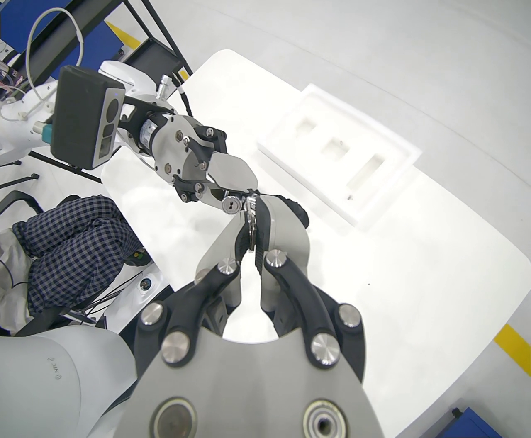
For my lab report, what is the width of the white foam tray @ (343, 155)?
around 293 mm
